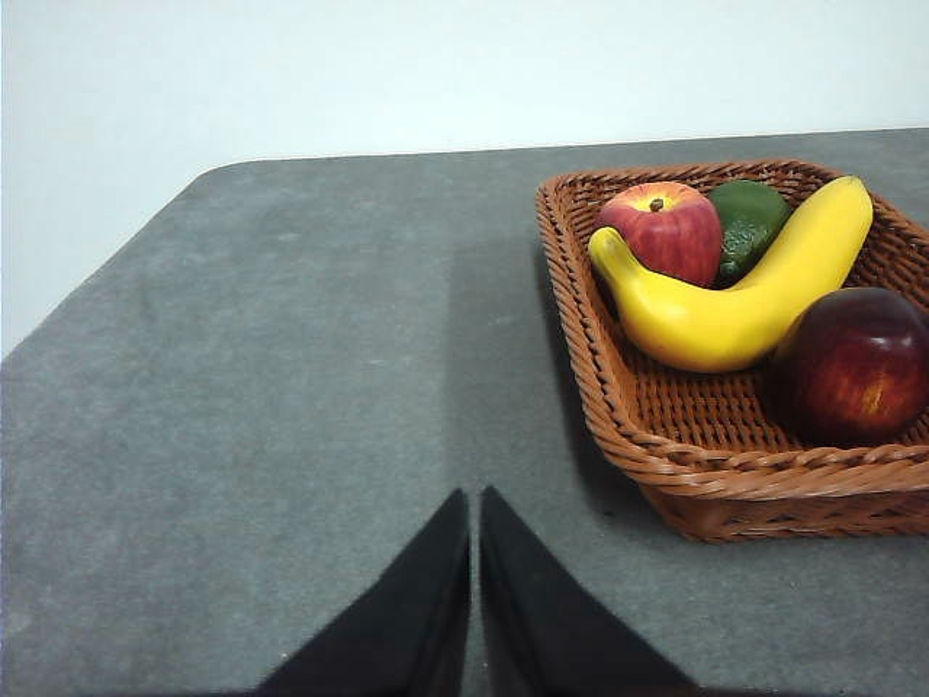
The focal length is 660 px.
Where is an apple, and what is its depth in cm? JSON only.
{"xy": [665, 221], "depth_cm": 33.6}
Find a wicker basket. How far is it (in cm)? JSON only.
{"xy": [720, 471], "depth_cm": 20.5}
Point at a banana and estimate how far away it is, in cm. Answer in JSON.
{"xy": [701, 330], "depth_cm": 29.8}
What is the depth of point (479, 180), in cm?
62.6
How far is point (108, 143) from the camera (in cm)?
67.8
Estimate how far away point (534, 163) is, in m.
0.665
